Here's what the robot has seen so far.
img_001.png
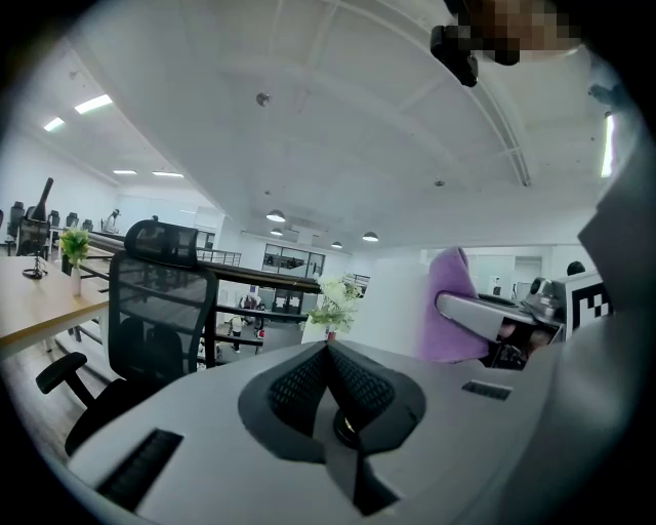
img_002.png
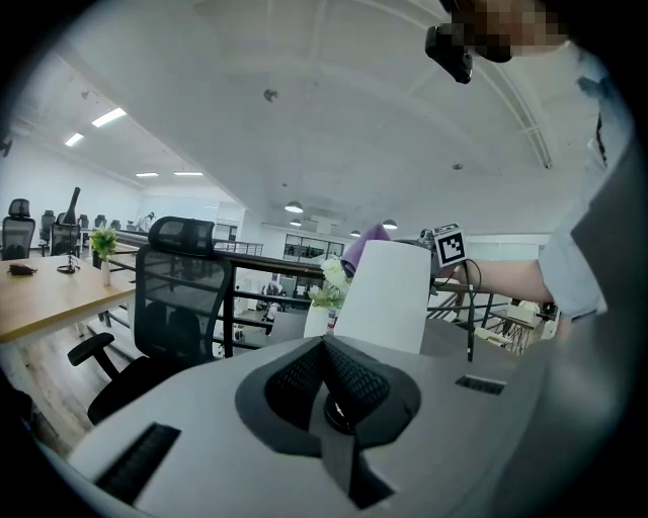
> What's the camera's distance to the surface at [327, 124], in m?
2.34 m
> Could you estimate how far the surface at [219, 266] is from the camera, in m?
0.59 m
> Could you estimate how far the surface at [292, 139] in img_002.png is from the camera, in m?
2.75 m
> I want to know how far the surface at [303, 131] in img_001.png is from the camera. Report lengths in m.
2.38 m
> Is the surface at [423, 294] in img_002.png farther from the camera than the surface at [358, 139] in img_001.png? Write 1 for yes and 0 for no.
0
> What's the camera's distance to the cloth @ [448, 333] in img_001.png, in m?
0.14 m
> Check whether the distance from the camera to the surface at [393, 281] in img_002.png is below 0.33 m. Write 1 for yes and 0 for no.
1
